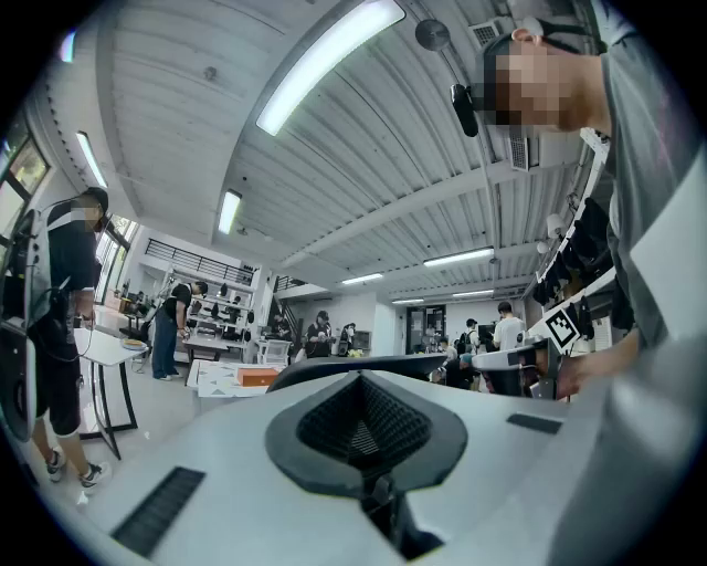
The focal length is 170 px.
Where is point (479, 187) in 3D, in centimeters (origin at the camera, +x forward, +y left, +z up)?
(139.6, -135.7, 106.4)

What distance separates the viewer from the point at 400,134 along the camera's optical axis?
1.189 meters

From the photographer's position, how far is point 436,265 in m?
3.638

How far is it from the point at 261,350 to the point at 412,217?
144.64 inches

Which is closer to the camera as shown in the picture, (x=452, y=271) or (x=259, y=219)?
(x=259, y=219)

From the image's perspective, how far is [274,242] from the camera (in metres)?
3.430

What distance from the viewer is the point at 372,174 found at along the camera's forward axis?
1676mm

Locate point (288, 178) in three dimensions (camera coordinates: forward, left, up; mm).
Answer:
(1802, 823, 1344)

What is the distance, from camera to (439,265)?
11.871 ft

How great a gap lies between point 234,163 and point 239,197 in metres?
0.460

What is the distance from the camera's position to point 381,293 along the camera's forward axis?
559.3cm

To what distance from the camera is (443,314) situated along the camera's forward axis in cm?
522.3

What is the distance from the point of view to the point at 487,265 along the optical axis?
3.433 meters

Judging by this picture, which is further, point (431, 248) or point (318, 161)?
point (431, 248)

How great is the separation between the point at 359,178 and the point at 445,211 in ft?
4.255

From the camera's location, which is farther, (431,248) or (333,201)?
(431,248)

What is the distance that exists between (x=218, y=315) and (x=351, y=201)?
3.377 metres

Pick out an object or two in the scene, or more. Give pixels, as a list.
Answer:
- backrest [344,364]
